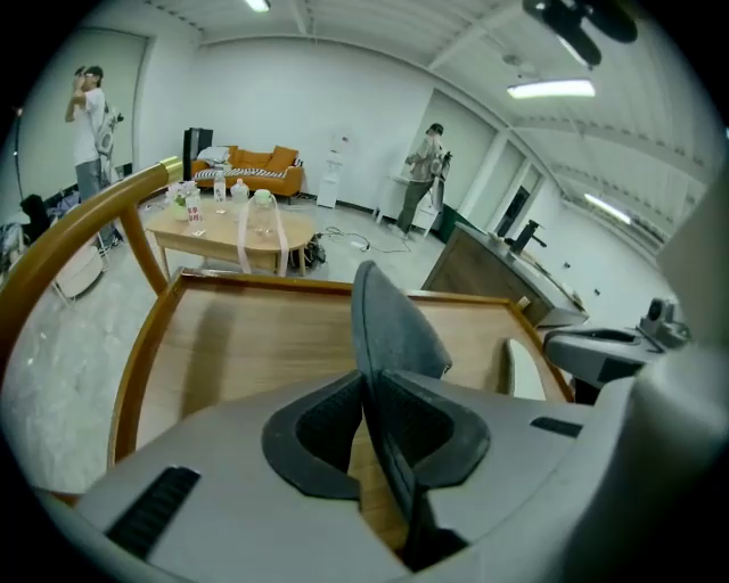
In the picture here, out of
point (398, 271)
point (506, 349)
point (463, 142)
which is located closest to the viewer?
point (506, 349)

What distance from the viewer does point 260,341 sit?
0.15m

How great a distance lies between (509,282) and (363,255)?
1.45m

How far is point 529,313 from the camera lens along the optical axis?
341mm

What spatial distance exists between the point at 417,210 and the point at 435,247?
69.8cm

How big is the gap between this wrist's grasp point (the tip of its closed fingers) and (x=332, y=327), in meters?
0.10

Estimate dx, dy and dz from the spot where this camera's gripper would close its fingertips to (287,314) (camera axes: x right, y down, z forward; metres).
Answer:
(-0.101, -0.023, 0.075)

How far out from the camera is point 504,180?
2794 millimetres

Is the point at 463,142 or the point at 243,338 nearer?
the point at 243,338

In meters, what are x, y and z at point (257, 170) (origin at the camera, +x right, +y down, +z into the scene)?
(-1.652, -1.758, 2.004)

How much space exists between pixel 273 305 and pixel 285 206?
2.54 meters

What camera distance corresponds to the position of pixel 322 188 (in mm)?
2415

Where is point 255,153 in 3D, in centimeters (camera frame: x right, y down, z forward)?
(-178.3, -213.0, 200.2)

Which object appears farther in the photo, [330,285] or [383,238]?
[383,238]

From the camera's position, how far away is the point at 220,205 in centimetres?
72.4

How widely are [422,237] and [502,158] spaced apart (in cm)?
257.4

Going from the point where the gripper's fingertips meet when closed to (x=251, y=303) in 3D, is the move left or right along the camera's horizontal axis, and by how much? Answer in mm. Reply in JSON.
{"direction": "left", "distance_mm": 146}

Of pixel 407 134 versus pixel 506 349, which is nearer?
pixel 506 349

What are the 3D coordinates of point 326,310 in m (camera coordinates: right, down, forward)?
(-0.052, 0.027, 0.204)

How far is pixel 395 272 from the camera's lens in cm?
170.1

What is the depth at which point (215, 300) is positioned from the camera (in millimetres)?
163

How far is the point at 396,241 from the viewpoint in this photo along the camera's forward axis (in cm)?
232.6

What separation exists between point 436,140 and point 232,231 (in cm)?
239.7

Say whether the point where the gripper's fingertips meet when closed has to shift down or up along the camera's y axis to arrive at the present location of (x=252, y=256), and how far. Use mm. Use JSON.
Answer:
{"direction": "up", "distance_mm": 186}

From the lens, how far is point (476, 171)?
271.5cm

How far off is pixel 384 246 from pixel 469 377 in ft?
6.49

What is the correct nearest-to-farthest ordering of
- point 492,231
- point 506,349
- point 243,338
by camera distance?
point 243,338 < point 506,349 < point 492,231
